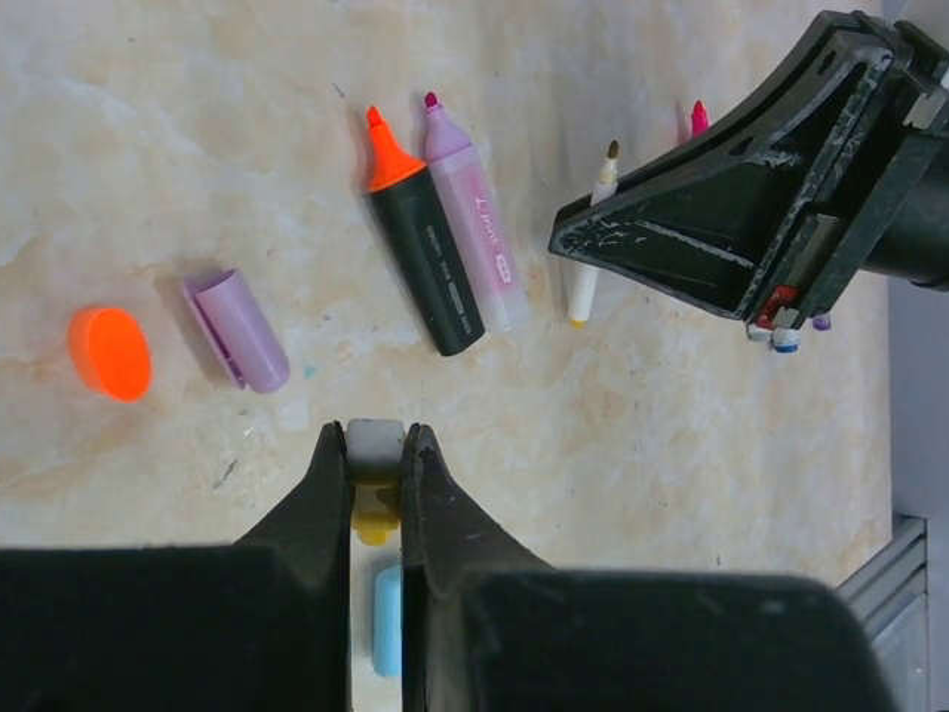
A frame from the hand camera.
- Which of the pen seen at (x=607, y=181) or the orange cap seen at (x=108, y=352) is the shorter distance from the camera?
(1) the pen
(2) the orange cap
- 2
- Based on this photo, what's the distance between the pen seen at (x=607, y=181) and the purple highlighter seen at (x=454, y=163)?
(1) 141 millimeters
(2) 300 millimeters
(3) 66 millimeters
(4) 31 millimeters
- 3
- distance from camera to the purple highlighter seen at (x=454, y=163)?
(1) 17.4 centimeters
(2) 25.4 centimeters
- 2
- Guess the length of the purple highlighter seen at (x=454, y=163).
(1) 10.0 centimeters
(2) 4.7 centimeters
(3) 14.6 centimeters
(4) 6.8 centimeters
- 1
